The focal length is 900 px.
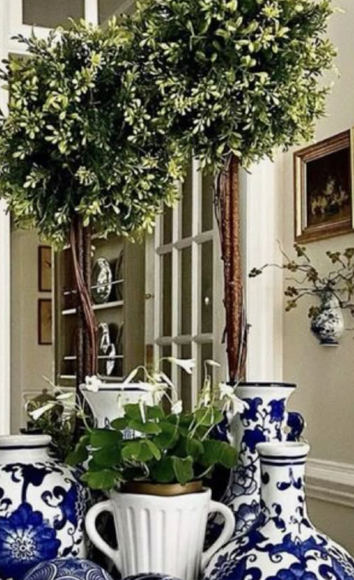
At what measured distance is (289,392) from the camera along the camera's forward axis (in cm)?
84

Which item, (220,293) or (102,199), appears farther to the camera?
(220,293)

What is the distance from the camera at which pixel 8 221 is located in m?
2.56

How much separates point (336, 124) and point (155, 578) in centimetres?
227

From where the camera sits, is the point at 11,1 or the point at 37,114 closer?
the point at 37,114

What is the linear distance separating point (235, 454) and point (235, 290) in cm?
17

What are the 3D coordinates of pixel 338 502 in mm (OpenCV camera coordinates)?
(481, 631, 2655)

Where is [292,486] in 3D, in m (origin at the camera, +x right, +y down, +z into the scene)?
(0.09, 0.16, 0.71)

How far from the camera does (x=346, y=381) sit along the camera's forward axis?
264cm

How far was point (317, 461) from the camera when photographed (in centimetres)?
275

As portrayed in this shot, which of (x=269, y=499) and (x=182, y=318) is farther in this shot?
(x=182, y=318)

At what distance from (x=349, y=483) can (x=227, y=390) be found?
1.88 meters

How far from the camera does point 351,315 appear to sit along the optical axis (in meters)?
2.62

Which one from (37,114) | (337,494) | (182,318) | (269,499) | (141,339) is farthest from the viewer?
(141,339)

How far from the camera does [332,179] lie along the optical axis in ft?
9.00

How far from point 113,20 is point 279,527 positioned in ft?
2.00

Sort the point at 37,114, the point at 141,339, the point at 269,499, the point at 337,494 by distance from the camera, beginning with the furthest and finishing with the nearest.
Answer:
the point at 141,339
the point at 337,494
the point at 37,114
the point at 269,499

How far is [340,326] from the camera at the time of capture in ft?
8.68

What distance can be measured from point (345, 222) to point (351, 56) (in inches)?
19.3

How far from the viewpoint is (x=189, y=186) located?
10.7ft

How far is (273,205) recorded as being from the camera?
3.02m

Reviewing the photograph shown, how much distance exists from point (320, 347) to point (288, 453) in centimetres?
208

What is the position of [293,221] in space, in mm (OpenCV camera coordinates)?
(377, -222, 2950)
